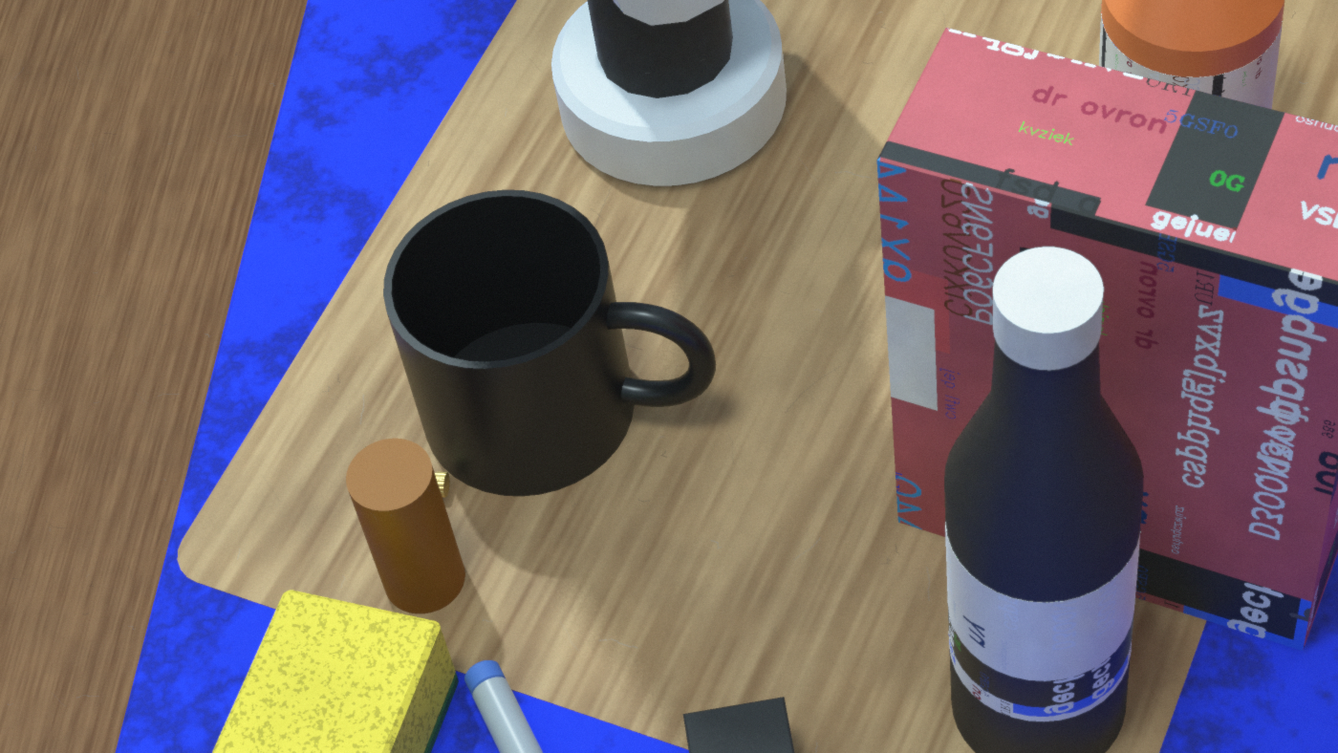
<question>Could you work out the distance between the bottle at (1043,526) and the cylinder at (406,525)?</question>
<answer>Around 24.3 cm.</answer>
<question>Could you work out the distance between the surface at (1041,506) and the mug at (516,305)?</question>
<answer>Around 30.5 cm.</answer>
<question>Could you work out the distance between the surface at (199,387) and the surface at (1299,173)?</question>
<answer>Around 151.2 cm.</answer>
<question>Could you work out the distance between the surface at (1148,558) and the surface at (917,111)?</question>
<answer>Around 19.7 cm.</answer>
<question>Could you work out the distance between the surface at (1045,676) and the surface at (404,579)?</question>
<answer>Around 23.8 cm.</answer>
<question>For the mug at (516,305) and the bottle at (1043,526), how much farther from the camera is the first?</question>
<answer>Something like 24.2 cm.</answer>
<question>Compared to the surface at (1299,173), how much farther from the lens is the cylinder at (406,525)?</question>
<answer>I'd say 13.5 cm.</answer>
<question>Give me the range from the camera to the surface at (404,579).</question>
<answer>Approximately 92.1 cm.</answer>
